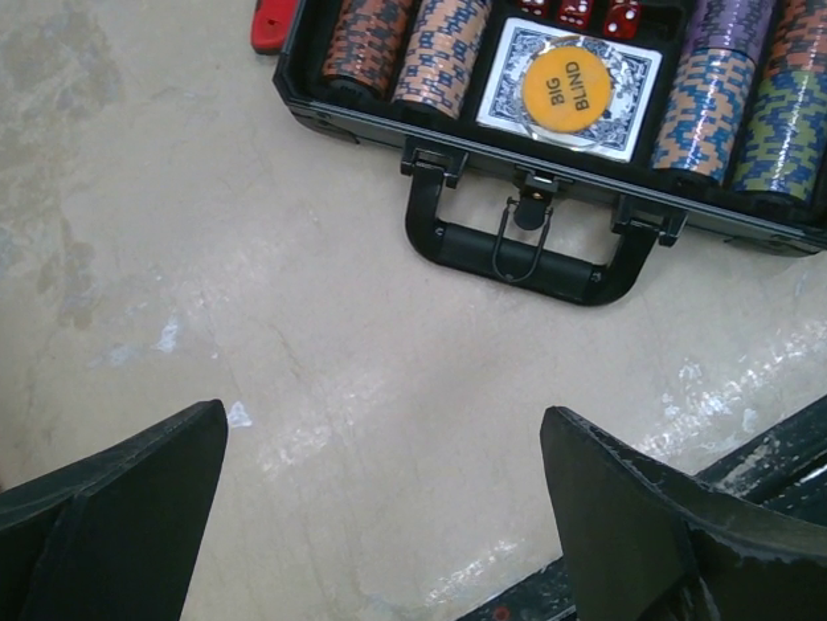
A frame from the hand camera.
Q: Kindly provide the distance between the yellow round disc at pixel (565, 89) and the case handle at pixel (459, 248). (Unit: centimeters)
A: 11 cm
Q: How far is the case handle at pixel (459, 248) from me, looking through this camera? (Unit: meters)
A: 0.34 m
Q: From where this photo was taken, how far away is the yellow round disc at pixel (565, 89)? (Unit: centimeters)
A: 32 cm
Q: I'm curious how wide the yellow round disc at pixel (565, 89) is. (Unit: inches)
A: 2 in
